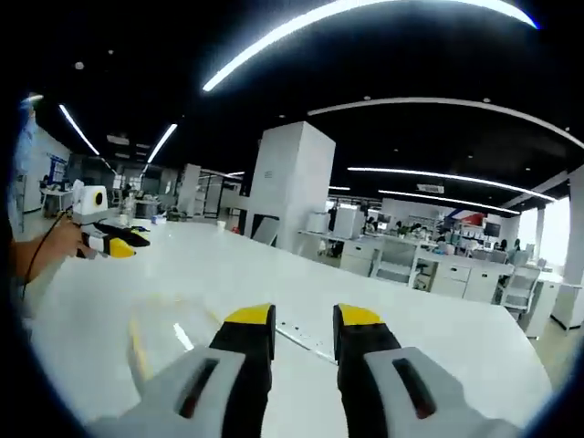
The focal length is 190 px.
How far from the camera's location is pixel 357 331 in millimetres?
78

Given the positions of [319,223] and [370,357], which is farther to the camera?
[319,223]

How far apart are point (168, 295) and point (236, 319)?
1.475 ft

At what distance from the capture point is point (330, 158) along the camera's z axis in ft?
12.438

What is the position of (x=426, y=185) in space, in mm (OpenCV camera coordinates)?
(3485, -1043, 4546)

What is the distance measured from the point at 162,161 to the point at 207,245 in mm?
6408

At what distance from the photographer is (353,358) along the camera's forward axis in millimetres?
61

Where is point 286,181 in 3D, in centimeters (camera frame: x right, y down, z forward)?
(-27.4, -69.6, 316.2)

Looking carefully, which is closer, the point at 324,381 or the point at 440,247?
the point at 324,381

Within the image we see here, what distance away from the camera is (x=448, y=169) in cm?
352.6

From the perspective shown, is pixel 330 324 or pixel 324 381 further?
pixel 330 324

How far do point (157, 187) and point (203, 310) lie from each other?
22.919 ft

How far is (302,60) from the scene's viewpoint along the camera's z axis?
1759mm

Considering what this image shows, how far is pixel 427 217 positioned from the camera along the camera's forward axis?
4746mm

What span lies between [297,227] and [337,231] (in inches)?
34.69

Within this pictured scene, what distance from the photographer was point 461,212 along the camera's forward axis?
160.98 inches

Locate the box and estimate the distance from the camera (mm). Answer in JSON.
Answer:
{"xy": [169, 333], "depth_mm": 253}

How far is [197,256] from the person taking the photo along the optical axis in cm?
75.4

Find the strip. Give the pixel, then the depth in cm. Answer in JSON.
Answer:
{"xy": [297, 341], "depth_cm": 33.5}
